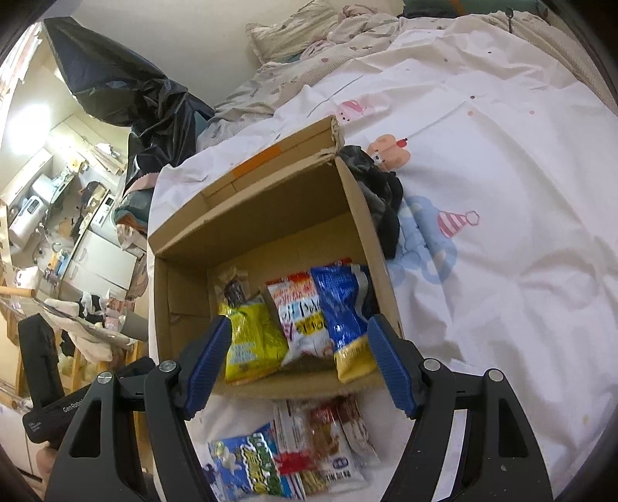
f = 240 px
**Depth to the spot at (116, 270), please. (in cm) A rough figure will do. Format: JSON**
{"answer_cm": 207}

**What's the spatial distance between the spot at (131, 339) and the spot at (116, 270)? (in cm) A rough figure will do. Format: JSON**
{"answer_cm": 124}

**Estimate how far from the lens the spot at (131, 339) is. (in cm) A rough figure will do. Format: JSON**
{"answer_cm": 128}

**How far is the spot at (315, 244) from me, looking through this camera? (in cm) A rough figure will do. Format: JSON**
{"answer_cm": 29}

